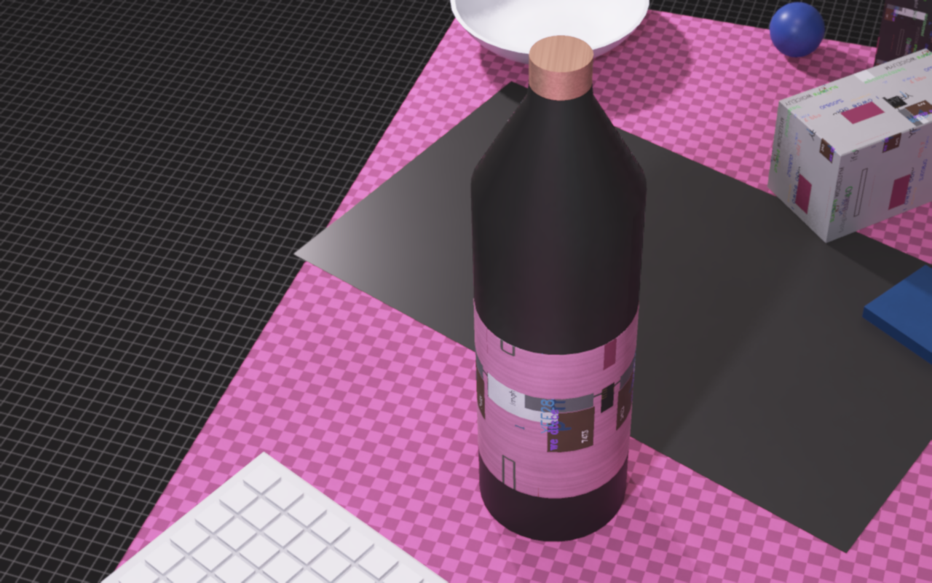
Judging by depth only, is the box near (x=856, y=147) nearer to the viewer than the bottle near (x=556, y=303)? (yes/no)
no
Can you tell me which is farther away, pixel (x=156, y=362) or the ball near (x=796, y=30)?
pixel (x=156, y=362)
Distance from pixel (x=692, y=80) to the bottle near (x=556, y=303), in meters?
0.50 meters
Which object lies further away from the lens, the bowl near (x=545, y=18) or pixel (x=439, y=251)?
the bowl near (x=545, y=18)
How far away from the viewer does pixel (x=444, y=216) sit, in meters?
1.14 meters
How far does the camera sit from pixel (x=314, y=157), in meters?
2.65 meters
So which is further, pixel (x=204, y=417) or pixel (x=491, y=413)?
pixel (x=204, y=417)
